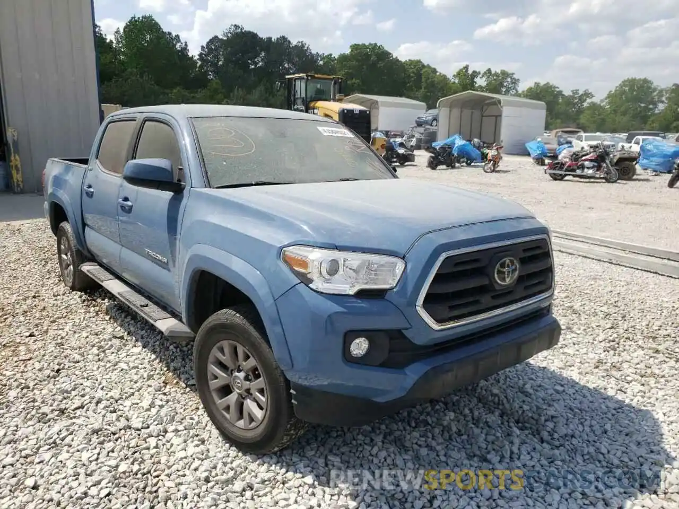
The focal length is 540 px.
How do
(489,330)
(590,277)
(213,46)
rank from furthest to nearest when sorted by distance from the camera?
(213,46), (590,277), (489,330)

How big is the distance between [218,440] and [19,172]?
41.4ft

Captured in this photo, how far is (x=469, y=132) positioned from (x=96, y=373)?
127 feet

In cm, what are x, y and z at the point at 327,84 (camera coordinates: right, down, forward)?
(-49, -704, 2211)

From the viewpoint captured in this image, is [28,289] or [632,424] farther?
[28,289]

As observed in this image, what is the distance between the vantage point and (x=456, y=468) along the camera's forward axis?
2855mm

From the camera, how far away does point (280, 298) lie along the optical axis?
95.7 inches

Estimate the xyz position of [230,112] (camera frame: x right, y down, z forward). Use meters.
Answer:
(-0.79, -1.04, 3.89)

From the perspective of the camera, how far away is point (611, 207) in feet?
42.1

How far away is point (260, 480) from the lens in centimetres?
269

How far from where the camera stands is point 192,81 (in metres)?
67.0

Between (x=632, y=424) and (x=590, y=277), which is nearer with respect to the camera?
(x=632, y=424)

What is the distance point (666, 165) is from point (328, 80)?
14108 mm

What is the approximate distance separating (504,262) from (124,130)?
3374mm

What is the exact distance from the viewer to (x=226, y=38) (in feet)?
251

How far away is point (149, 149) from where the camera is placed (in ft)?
13.1

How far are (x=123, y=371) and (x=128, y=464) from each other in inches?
45.1

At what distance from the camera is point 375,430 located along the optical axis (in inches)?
125

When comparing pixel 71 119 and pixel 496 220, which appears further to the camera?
pixel 71 119

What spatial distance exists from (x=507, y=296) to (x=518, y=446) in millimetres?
919

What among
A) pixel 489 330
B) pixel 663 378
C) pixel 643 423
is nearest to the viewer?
pixel 489 330

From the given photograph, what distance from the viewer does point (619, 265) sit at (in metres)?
6.93

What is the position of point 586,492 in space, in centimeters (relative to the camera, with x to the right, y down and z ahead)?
(123, 118, 266)
